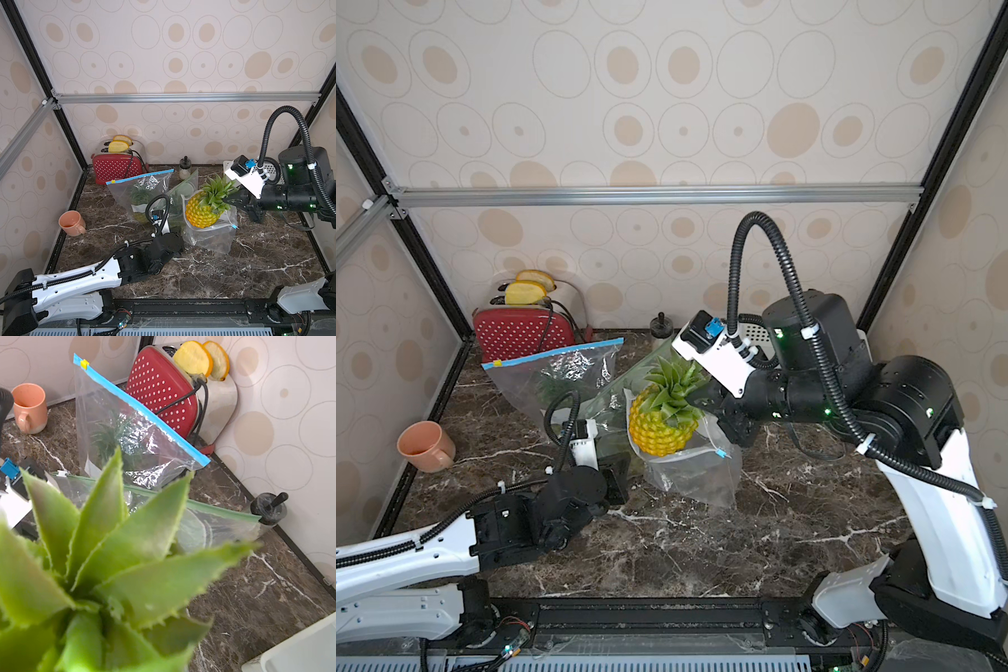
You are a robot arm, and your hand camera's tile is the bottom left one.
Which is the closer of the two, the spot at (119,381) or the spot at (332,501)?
The spot at (332,501) is closer.
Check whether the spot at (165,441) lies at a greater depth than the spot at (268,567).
No.
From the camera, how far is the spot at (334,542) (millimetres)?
Its depth is about 726 mm.
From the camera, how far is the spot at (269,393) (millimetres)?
Looks like 707 mm.
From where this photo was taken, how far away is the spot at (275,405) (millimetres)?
706 mm from the camera.
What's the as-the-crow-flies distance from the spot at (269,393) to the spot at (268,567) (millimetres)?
Straight line: 368 mm.
